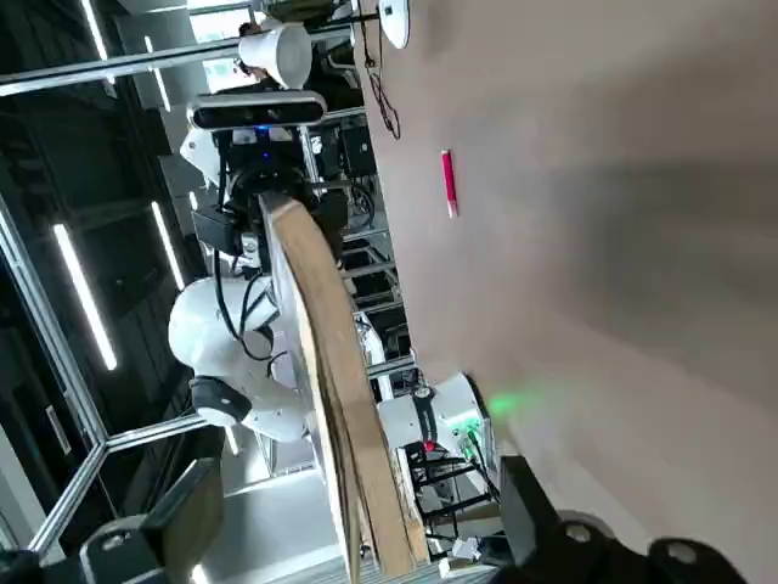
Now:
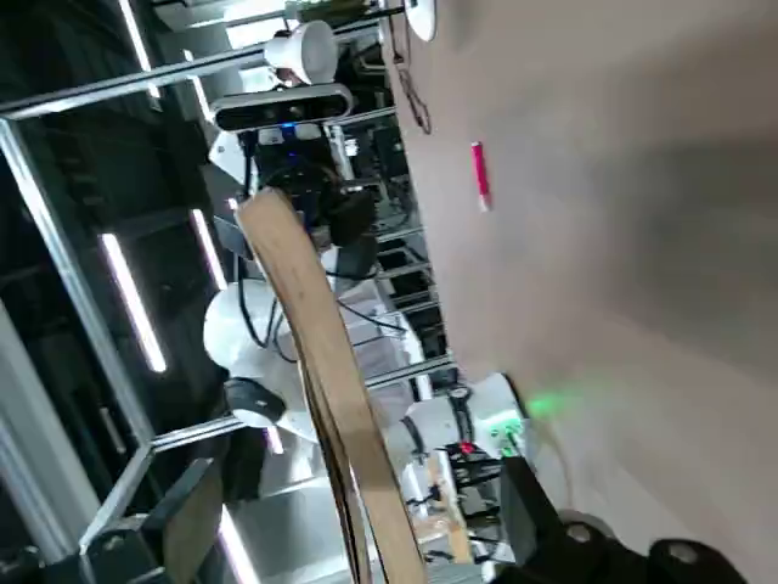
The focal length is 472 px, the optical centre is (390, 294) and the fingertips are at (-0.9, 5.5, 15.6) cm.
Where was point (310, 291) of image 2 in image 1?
[326, 288]
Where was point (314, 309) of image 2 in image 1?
[329, 306]
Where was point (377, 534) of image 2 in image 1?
[372, 517]
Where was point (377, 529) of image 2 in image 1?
[372, 513]
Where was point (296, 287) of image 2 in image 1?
[314, 285]
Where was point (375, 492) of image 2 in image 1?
[373, 479]
